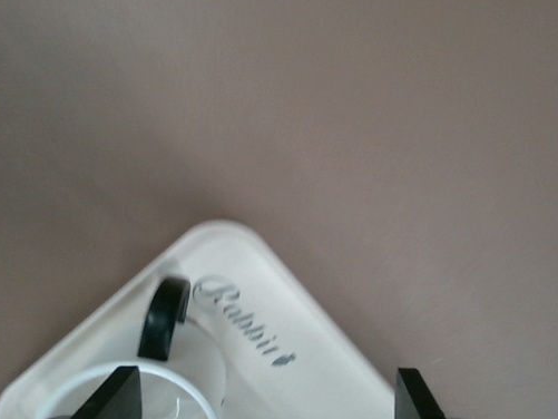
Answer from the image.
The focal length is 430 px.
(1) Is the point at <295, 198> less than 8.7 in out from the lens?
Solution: No
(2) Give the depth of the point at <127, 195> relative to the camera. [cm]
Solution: Approx. 28.8 cm
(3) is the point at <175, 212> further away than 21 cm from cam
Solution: Yes
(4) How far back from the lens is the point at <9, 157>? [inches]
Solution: Approx. 11.1 in
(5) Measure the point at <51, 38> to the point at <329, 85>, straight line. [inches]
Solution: Approx. 7.0 in
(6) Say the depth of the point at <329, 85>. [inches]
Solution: Approx. 11.4 in
